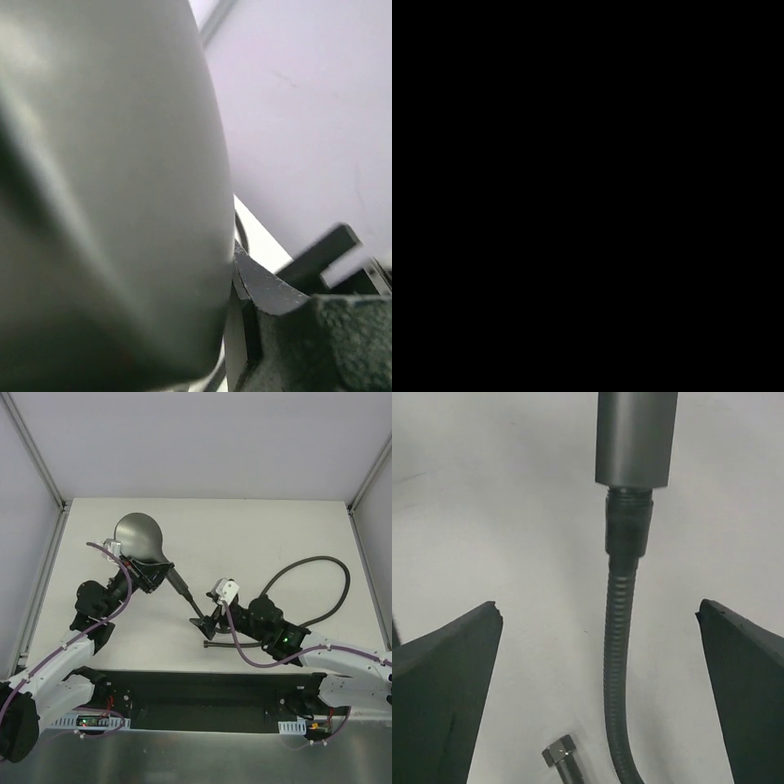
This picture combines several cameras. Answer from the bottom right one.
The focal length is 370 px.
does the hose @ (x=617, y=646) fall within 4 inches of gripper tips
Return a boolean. True
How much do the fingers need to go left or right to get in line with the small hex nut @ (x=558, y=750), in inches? Left 1.2 inches
